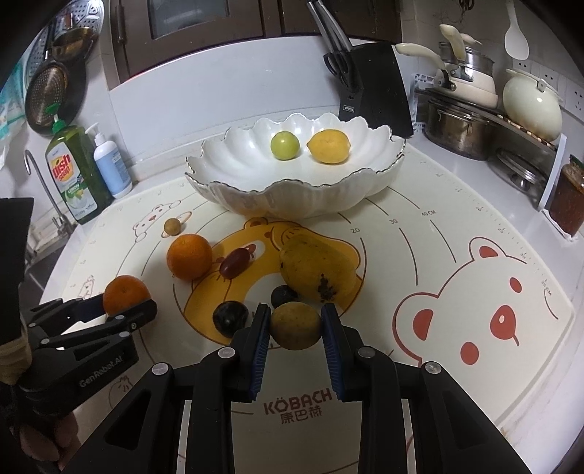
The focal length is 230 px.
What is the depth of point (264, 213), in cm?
21.3
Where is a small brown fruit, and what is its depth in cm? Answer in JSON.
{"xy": [171, 226], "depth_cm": 24.7}
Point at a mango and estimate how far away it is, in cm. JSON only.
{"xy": [316, 272], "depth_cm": 15.0}
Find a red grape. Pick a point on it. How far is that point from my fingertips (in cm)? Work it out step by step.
Where the fingertips would meet: pixel (297, 312), depth ≈ 12.9 cm
Red grape: pixel (235, 261), depth ≈ 19.8 cm
Forward = object depth - fingertip depth = 19.8 - 12.9 = 6.9 cm
Right of the fingertips ≈ -5.5 cm
Down from the fingertips ≈ -2.7 cm
Straight-line distance = √(forward² + right² + down²) = √(6.9² + (-5.5)² + (-2.7)²) = 9.2 cm
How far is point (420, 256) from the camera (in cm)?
19.8
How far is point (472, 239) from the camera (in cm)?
20.5
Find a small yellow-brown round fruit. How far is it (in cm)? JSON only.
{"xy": [295, 326], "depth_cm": 10.2}
